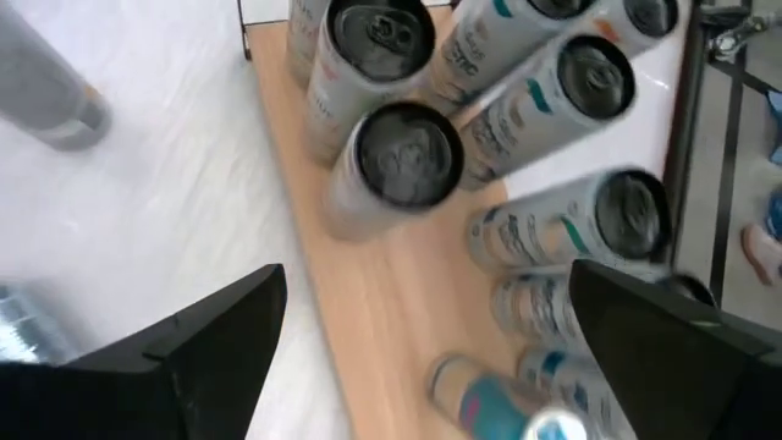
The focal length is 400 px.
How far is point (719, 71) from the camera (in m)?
0.567
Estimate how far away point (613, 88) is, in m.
0.228
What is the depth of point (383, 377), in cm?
32.1
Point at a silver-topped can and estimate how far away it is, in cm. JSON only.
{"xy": [566, 93], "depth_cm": 22.0}
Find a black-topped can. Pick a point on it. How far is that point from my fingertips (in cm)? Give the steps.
Where the fingertips would meet: pixel (427, 286), depth ≈ 10.9 cm
Black-topped can: pixel (599, 219), depth ≈ 21.2 cm
Ahead = object depth - fingertip depth = 21.2 - 10.9 = 10.3 cm
Right of the fingertips ≈ 10.3 cm
Down from the fingertips ≈ -1.8 cm
Distance = sqrt(ahead^2 + right^2 + down^2) = sqrt(10.3^2 + 10.3^2 + (-1.8)^2) = 14.7 cm
